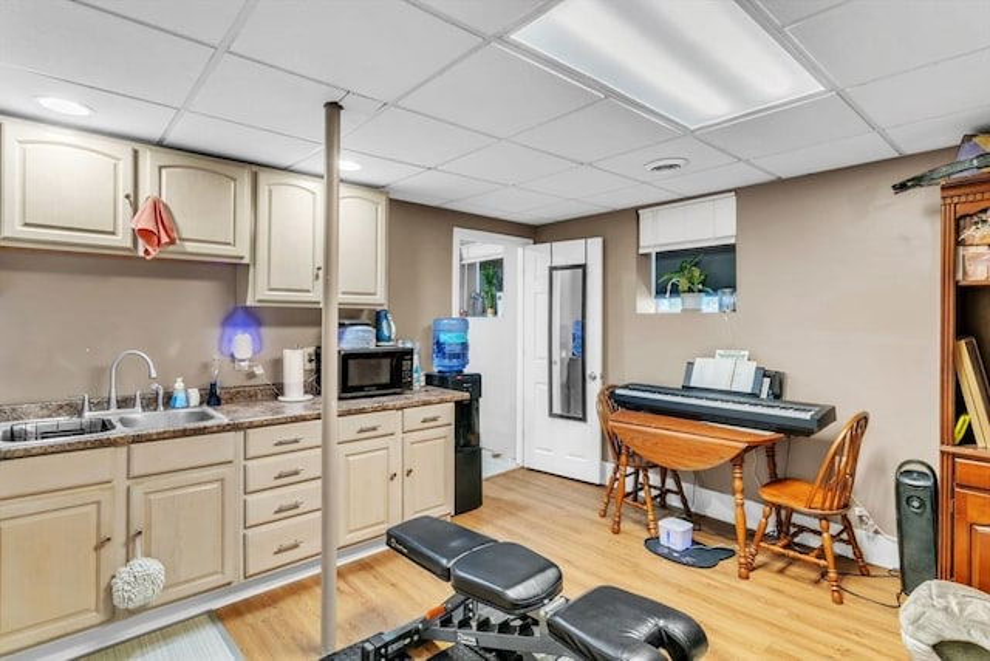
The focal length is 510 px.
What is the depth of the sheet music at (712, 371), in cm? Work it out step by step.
Edge pixels: (691, 373), (733, 373)
Actual span ~ 29.4 cm
Span in the image = 733 - 691 = 42 px
Depth = focal length * actual span / span in the image = 510 * 29.4 / 42 = 357.0 cm
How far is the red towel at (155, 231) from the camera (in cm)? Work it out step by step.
Edge pixels: (146, 197), (161, 251)
Actual span ~ 27.3 cm
Span in the image = sqrt((161 - 146)**2 + (251 - 197)**2) = 56 px
Depth = focal length * actual span / span in the image = 510 * 27.3 / 56 = 248.6 cm
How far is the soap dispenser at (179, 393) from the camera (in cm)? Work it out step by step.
Edge pixels: (179, 376), (179, 408)
Actual span ~ 17.8 cm
Span in the image = 408 - 376 = 32 px
Depth = focal length * actual span / span in the image = 510 * 17.8 / 32 = 283.7 cm
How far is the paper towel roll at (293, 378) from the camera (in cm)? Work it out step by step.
Edge pixels: (293, 348), (293, 400)
Actual span ~ 32.7 cm
Span in the image = 400 - 348 = 52 px
Depth = focal length * actual span / span in the image = 510 * 32.7 / 52 = 320.7 cm
